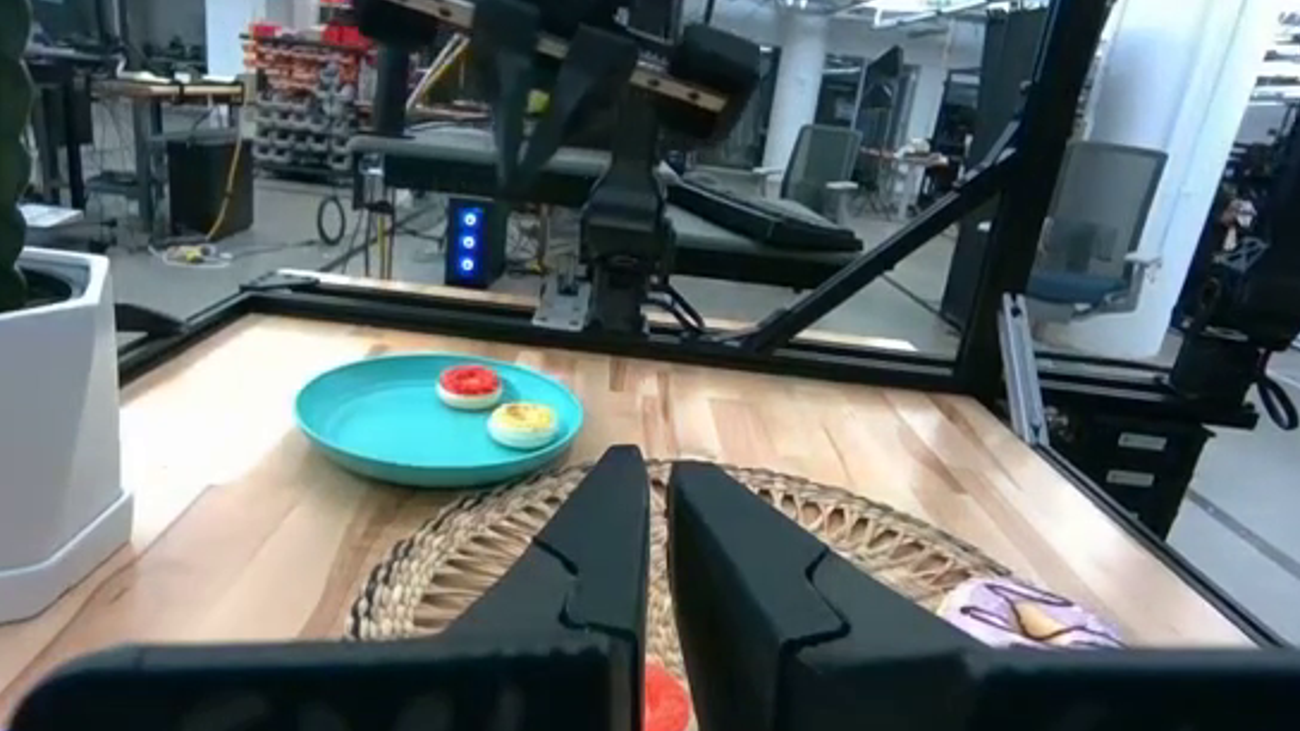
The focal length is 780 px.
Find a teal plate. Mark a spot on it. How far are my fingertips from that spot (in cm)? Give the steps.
Where the fingertips would meet: at (666, 483), depth ≈ 11.0 cm
Teal plate: at (373, 414), depth ≈ 46.2 cm
Forward = object depth - fingertip depth = 46.2 - 11.0 = 35.2 cm
Right of the fingertips ≈ -14.2 cm
Down from the fingertips ≈ 2.1 cm
Distance = sqrt(forward^2 + right^2 + down^2) = sqrt(35.2^2 + (-14.2)^2 + 2.1^2) = 38.0 cm
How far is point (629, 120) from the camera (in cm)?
65.1
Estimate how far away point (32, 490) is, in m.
0.280
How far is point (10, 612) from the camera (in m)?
0.277
